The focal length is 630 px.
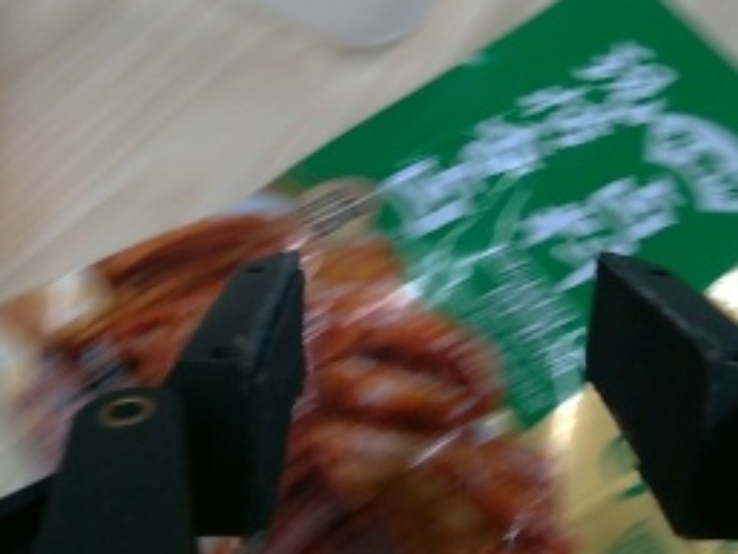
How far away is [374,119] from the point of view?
7.58 inches

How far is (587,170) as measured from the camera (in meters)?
0.180

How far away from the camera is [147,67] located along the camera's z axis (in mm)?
213

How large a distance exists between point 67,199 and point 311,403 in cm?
10.4

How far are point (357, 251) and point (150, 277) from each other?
55 mm

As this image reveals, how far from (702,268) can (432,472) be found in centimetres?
9.4

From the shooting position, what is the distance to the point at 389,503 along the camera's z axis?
0.136 m

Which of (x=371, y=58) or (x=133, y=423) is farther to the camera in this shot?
(x=371, y=58)

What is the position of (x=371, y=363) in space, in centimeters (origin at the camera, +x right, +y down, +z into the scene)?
(0.1, 2.1, 15.1)

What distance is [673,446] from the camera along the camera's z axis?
76mm

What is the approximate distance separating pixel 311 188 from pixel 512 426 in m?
0.087

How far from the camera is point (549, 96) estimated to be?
19.2 centimetres

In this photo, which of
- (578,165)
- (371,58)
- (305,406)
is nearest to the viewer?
(305,406)

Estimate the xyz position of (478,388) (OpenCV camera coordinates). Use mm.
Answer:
(26, 27, 149)

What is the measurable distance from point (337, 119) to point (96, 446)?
156mm

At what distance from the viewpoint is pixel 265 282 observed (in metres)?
0.091

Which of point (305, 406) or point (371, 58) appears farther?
point (371, 58)

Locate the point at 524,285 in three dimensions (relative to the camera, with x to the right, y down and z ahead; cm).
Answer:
(4.1, 0.2, 16.3)

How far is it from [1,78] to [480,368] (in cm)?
18.5

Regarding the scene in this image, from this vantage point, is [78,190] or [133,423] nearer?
[133,423]

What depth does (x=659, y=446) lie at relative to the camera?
79mm

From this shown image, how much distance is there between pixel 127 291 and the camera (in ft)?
0.545

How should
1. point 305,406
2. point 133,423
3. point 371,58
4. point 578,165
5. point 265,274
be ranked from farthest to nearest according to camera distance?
point 371,58, point 578,165, point 305,406, point 265,274, point 133,423
